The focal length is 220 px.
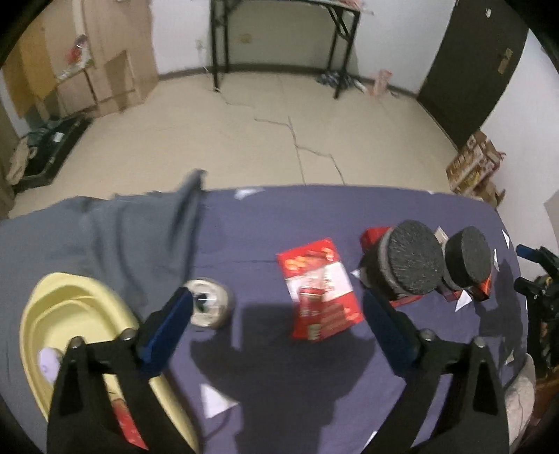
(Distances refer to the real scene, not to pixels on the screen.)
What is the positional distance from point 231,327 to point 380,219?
206 millimetres

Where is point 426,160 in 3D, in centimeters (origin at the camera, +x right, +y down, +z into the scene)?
(95.2, -45.2, 106.3)

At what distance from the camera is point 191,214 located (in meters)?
0.207

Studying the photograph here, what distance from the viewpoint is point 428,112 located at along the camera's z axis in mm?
1410

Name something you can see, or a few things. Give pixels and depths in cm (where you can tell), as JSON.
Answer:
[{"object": "grey cloth", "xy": [132, 234], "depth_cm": 19.2}, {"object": "round silver tin", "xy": [209, 303], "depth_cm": 16.2}, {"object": "lavender plush ball", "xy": [48, 359]}, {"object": "red cigarette pack", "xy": [128, 427]}, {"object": "yellow tray", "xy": [59, 310]}]

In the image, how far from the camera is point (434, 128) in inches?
51.32

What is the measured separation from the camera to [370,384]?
0.535ft

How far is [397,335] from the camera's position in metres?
0.068

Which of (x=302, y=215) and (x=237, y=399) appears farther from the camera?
(x=302, y=215)

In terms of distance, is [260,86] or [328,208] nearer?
[328,208]

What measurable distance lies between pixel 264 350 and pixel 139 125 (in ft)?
4.376

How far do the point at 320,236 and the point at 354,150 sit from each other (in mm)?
949

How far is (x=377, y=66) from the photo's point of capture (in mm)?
1278

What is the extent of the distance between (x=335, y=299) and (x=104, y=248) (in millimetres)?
242

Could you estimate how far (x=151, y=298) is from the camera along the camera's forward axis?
17.7 cm

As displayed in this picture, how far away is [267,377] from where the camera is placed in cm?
16.6

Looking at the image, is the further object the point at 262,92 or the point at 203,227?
the point at 262,92

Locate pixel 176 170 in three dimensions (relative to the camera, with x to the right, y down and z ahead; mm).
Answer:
(-433, -263, 831)
